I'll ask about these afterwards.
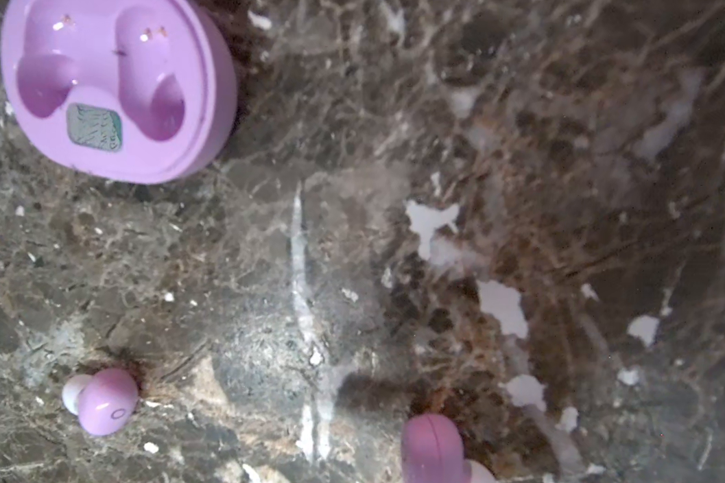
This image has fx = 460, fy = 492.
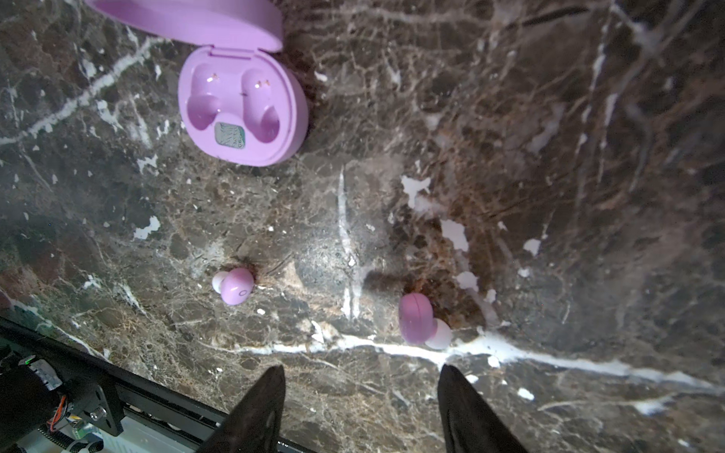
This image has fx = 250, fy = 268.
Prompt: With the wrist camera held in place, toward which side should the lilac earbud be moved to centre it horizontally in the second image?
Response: right

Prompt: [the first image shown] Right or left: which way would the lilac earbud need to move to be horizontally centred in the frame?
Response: right

